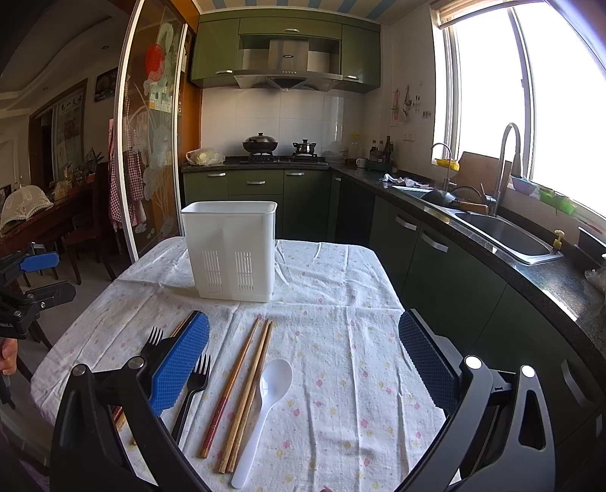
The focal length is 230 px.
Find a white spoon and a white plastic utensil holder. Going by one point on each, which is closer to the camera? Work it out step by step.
White spoon: pixel (265, 405), depth ~ 21.6 cm
White plastic utensil holder: pixel (232, 249), depth ~ 34.1 cm
Compare the depths: 21.6 < 34.1
Closer: white spoon
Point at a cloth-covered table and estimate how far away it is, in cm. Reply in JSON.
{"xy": [341, 341], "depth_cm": 31.5}
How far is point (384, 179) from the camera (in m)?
1.263
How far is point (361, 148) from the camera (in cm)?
229.1
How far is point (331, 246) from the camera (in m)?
0.608
